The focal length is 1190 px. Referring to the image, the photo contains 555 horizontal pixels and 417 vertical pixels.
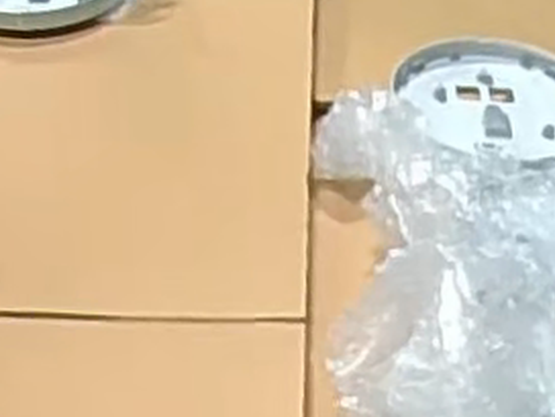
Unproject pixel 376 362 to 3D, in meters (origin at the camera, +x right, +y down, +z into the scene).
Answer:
(0.044, 0.069, 0.537)

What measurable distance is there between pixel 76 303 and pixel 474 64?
13.87 inches

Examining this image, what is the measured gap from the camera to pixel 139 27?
33.32 inches

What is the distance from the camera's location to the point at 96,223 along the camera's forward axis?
696 millimetres

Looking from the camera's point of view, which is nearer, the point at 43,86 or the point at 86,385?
the point at 86,385

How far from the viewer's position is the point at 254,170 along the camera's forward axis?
0.727 m

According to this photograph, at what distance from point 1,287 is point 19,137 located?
14.3cm

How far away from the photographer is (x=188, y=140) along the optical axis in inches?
29.67

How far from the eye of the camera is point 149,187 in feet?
2.372

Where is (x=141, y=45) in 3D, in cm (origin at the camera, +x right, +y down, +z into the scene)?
(-9.4, -11.3, 83.0)

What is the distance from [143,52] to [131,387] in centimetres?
30.3

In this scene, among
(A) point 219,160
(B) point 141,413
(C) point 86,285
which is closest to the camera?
(B) point 141,413

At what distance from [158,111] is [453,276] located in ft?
1.032

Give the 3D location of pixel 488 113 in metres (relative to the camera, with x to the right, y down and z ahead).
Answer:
(0.138, -0.062, 0.810)

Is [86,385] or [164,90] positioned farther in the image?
[164,90]

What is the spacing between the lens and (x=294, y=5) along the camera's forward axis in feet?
2.793

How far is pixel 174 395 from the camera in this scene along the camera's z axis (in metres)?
0.594

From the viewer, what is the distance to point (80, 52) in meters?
0.829

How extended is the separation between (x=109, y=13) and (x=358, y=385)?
1.409 feet

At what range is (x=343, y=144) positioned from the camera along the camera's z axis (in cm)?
73.8

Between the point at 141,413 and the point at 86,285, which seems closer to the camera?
the point at 141,413

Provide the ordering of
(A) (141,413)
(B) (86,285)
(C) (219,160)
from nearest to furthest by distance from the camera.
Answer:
(A) (141,413) → (B) (86,285) → (C) (219,160)

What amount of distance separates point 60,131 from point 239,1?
0.178m
